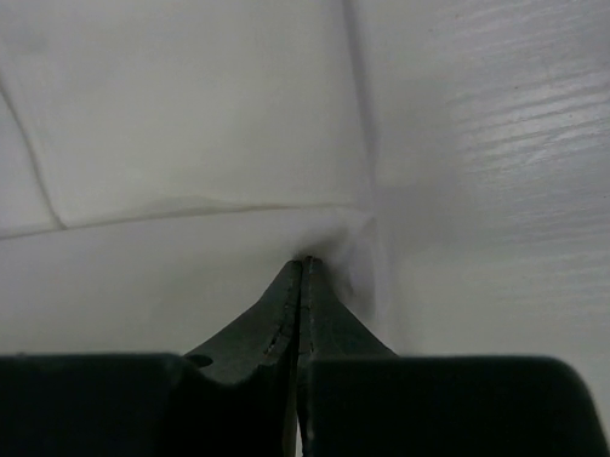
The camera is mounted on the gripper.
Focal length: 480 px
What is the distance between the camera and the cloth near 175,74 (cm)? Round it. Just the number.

14

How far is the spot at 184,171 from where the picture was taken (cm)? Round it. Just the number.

16

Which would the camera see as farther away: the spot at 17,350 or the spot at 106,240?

spot at 17,350

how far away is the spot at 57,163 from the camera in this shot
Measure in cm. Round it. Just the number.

16

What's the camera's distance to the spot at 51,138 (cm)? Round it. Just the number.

16

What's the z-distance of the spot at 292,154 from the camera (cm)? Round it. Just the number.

15

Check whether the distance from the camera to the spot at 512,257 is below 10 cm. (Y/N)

N

